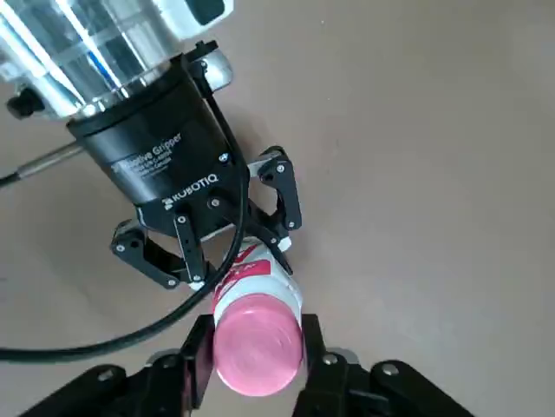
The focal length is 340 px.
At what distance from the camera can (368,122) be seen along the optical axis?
0.343 metres

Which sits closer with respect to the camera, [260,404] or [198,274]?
[198,274]

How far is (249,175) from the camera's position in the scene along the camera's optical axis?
7.46 inches

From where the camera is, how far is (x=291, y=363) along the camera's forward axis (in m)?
0.133

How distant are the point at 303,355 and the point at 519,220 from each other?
323mm

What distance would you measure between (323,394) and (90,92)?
0.142 meters

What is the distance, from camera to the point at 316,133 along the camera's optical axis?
34.2 centimetres

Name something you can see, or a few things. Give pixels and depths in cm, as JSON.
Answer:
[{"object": "pink cap", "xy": [255, 343], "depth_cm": 13.2}]

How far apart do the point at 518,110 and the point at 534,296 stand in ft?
0.636

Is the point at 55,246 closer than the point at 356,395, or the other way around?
the point at 356,395

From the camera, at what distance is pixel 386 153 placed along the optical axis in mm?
343

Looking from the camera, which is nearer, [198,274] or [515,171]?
[198,274]

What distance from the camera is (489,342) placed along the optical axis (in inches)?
13.59

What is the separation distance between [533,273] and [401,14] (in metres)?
0.301

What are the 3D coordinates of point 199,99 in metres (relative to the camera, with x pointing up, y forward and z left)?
(0.056, 0.171, 0.040)

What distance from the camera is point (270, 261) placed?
189mm

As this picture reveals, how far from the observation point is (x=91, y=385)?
0.096 m

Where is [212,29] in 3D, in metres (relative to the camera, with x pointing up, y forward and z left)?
(0.183, 0.340, 0.067)
